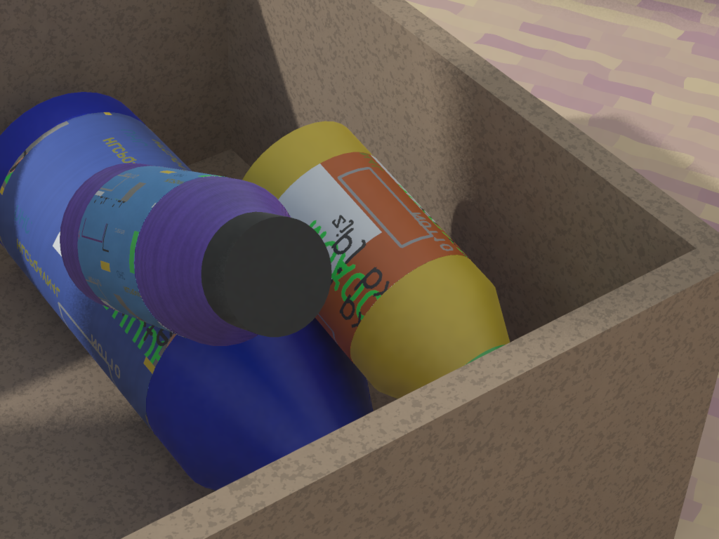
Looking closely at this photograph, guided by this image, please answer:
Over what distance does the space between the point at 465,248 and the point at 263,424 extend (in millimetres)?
102

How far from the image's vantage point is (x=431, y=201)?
501mm

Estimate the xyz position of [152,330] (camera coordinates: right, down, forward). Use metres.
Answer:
(-0.063, 0.019, 0.455)

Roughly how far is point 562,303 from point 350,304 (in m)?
0.07

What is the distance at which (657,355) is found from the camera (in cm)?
39.7

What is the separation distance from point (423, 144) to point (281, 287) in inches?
5.46

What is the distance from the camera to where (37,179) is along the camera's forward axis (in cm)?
50.4

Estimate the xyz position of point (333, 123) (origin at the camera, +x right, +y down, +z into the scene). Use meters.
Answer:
(-0.008, -0.044, 0.454)

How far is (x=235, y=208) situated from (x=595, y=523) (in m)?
0.14

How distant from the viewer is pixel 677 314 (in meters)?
0.39

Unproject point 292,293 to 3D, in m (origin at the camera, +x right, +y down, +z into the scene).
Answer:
(-0.017, 0.006, 0.370)

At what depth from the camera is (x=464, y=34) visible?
695mm

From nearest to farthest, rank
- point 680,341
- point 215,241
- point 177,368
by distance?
point 215,241 → point 680,341 → point 177,368

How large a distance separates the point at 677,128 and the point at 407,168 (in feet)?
0.61

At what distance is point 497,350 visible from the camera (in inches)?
14.41

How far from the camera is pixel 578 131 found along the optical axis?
17.16 inches

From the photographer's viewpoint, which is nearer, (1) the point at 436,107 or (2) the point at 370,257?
(2) the point at 370,257

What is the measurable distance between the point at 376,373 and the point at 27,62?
196 millimetres

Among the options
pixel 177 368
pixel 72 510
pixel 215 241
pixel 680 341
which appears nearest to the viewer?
pixel 215 241

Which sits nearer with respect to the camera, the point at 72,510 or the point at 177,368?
the point at 177,368

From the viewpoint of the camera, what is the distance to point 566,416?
15.20 inches

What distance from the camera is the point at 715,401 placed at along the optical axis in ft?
1.71

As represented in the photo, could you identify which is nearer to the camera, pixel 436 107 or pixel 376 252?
pixel 376 252
